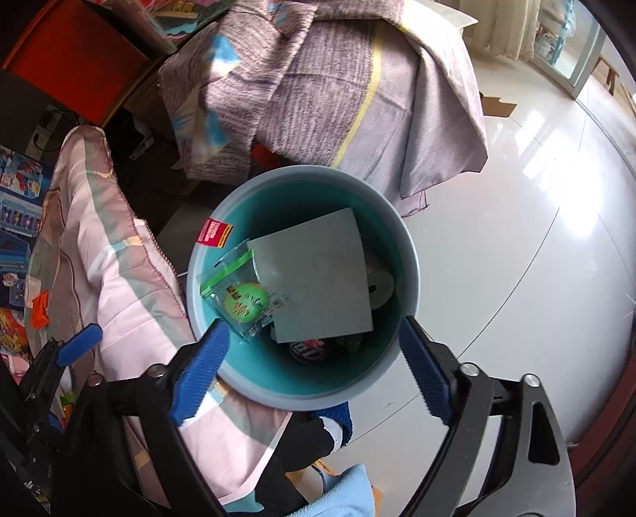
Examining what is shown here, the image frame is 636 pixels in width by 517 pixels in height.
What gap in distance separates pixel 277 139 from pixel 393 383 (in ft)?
2.00

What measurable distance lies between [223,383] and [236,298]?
0.313 feet

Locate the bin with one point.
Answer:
(207,239)

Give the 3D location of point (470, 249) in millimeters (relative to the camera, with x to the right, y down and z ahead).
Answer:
(432, -22, 580)

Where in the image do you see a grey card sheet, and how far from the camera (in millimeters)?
(318,275), 258 millimeters

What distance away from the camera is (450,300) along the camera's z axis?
1.867ft

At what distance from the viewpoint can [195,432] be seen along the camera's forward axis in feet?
0.50

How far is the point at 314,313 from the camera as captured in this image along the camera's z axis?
10.09 inches

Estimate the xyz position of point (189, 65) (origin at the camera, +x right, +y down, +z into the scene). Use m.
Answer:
(-0.170, -0.260, 0.221)

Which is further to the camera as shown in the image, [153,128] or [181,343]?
[153,128]

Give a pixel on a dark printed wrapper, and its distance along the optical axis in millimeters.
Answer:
[308,350], 293 millimeters

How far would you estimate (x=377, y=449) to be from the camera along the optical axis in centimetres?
52.2

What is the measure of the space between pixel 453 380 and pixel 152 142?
2.306 feet

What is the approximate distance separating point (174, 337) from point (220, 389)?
6.8 cm

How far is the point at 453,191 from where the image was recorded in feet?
2.03

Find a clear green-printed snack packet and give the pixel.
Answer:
(243, 300)

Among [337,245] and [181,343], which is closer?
[181,343]

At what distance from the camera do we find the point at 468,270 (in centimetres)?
57.2

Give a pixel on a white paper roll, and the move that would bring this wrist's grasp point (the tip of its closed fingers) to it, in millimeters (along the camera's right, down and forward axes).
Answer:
(382,286), offset (73, -4, 134)

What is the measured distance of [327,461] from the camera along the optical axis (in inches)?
21.39

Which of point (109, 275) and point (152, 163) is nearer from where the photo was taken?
point (109, 275)

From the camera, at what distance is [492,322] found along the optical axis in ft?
1.72
